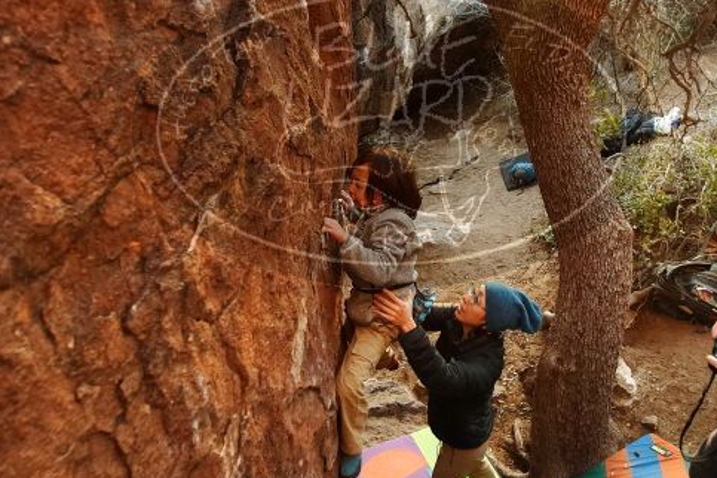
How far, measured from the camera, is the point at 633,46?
5.67 meters

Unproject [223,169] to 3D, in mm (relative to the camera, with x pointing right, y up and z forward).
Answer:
(-322, 162, 1421)

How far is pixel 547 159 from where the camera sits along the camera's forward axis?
329 cm

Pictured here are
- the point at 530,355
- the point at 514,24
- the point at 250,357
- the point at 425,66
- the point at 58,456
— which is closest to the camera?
the point at 58,456

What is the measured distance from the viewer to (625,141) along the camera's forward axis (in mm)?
6780

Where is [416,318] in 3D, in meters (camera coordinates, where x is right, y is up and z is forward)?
(0.25, -0.34, 2.36)

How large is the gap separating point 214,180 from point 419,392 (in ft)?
12.0

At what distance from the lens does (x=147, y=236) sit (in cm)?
123

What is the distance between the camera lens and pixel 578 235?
3330 mm

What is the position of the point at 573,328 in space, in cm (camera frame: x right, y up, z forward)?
(129, -54, 330)

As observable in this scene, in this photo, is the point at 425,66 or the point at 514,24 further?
the point at 425,66

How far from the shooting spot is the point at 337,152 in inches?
83.6

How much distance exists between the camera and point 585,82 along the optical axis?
322 centimetres

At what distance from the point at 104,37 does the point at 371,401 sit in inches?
135

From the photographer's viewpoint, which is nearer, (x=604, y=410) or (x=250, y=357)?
(x=250, y=357)

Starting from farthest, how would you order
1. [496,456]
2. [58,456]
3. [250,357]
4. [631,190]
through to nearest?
[631,190] > [496,456] > [250,357] > [58,456]

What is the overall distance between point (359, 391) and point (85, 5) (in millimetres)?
1472

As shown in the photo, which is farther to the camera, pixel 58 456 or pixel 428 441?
pixel 428 441

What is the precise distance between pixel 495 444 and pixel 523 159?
488 centimetres

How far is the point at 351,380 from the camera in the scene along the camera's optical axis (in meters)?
2.08

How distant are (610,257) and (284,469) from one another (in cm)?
244

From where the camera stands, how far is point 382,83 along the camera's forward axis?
8147 millimetres

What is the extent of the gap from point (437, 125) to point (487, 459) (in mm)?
8131
